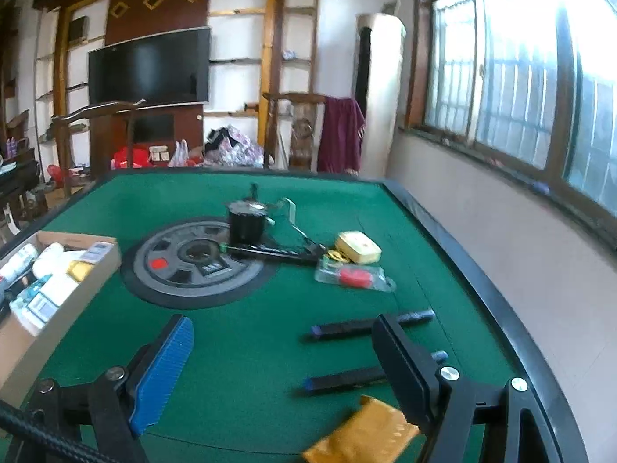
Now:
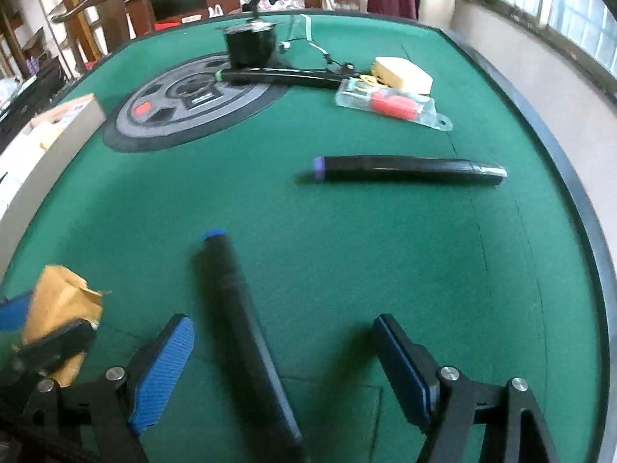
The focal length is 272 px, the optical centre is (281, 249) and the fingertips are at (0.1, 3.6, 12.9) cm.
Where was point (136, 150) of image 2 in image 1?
[162, 304]
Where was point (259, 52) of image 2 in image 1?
[254, 231]
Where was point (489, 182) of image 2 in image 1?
[422, 323]
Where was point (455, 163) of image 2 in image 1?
[399, 316]
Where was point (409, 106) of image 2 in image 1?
[366, 277]
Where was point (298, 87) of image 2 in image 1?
[286, 264]
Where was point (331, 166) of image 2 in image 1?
[324, 331]
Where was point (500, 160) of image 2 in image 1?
[433, 303]
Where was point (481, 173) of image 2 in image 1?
[416, 319]
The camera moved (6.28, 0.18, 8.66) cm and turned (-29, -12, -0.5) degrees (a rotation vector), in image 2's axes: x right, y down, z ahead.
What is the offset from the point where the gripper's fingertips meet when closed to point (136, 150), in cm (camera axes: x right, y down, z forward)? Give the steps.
Match in image 1: (162, 304)
Lens distortion: too large to triangulate
Estimated depth ≈ 20.7 cm
Right of the camera ≈ -13.0 cm
Down from the camera ≈ -8.9 cm
From the fingertips = (right, down, depth) - fingertips = (-13.0, -8.9, 20.7) - (0.1, 3.6, 12.9) = (-13.1, -12.5, 7.8) cm
Between the fingers? no
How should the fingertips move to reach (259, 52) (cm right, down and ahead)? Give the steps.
Match in image 1: (254, 231)
Lens distortion: too large to triangulate
Estimated depth ≈ 23.2 cm
Right of the camera ≈ -2.3 cm
Down from the camera ≈ -20.9 cm
From the fingertips = (right, down, depth) - fingertips = (-2.3, -20.9, 23.2) - (0.1, 3.6, 12.9) = (-2.4, -24.5, 10.3) cm
Between the fingers? no
